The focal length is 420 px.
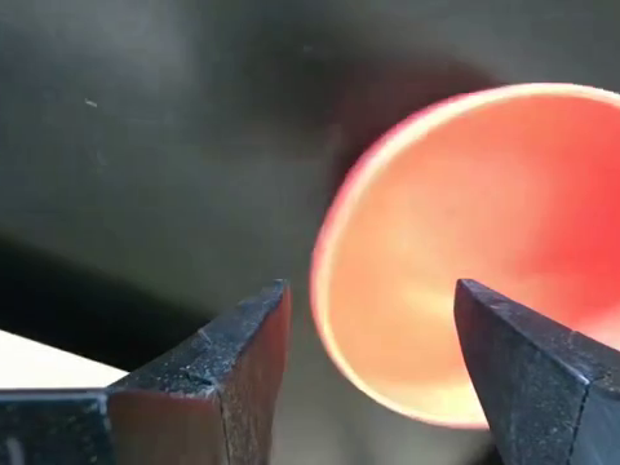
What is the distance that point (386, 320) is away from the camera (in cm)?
20.0

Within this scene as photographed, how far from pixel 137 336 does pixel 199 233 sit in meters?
0.08

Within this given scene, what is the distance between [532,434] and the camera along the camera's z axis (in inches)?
2.78

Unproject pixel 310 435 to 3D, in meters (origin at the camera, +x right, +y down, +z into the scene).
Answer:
(0.001, 0.141, 0.292)

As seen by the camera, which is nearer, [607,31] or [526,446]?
[526,446]

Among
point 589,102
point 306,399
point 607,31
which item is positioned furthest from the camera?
point 306,399

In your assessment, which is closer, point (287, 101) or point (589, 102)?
point (589, 102)

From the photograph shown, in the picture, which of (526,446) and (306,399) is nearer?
(526,446)

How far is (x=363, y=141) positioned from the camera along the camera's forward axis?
20.4 cm

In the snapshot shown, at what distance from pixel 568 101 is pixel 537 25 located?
66 mm

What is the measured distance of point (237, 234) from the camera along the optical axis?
0.23 meters

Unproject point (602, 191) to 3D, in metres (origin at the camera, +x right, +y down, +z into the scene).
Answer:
(0.122, -0.017, 0.166)

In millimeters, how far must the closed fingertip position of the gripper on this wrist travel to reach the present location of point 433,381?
108

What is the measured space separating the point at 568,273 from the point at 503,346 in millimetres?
140

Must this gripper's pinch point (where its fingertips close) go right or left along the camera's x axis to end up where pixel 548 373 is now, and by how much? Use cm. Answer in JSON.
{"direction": "right", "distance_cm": 2.0}

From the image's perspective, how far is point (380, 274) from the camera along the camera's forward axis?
7.82 inches

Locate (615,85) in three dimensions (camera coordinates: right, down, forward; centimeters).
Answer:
(14.6, -7.0, 18.9)

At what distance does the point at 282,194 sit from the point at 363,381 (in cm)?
9.9

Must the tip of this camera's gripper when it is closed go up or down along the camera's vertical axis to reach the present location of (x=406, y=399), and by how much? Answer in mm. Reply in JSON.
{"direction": "down", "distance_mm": 57}

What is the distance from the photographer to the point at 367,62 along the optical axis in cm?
18.9

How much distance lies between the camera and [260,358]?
78 millimetres

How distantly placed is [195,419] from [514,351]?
2.26 inches

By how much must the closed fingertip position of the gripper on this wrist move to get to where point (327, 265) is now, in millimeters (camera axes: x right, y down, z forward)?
(-13, -7, 42)

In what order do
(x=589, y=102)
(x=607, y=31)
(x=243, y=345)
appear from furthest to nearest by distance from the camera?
(x=607, y=31)
(x=589, y=102)
(x=243, y=345)

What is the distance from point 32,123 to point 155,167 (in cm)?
5.8

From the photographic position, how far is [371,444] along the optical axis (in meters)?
0.29

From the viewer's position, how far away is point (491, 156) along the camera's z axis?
0.594 ft
